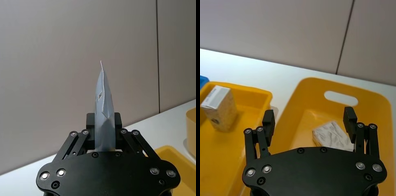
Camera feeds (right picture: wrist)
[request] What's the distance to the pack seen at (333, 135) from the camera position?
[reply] 29.6 centimetres
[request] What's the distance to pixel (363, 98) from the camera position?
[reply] 36.5 centimetres
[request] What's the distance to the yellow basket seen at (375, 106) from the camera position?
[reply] 35.9 centimetres
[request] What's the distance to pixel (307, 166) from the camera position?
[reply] 10.5 centimetres
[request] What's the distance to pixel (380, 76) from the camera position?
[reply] 49.9 centimetres
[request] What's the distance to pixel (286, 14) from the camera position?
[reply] 45.9 centimetres
